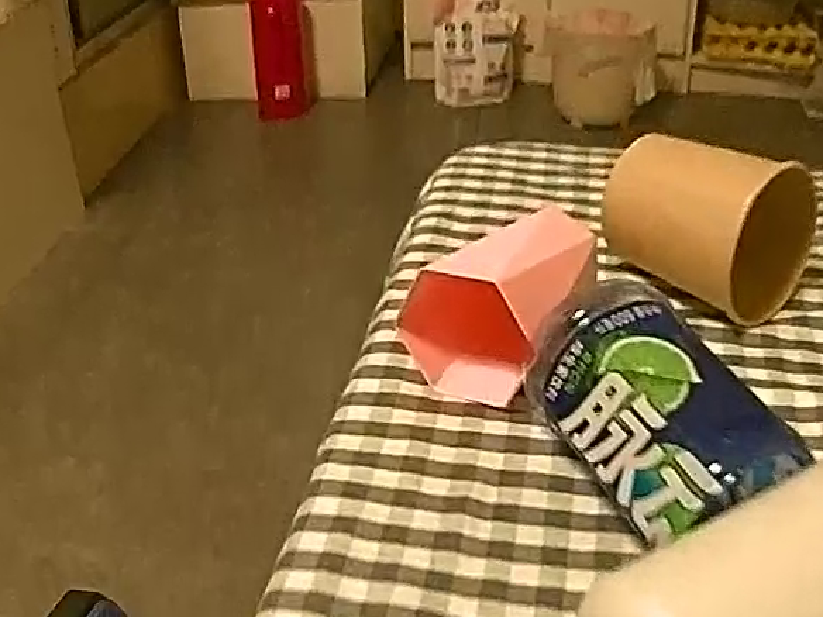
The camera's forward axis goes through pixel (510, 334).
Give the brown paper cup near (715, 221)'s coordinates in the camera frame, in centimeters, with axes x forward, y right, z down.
[39.5, 10.8, -6.3]
